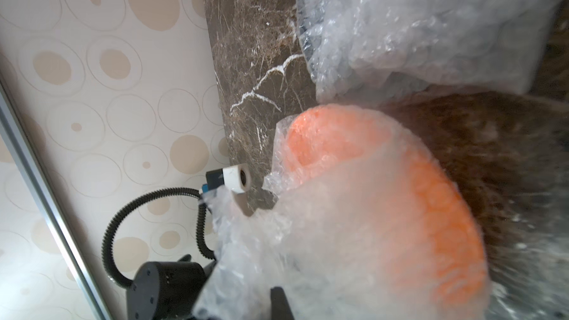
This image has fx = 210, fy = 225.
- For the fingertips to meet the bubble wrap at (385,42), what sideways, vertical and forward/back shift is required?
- Right by 64 millimeters / up by 97 millimeters / forward by 69 millimeters.
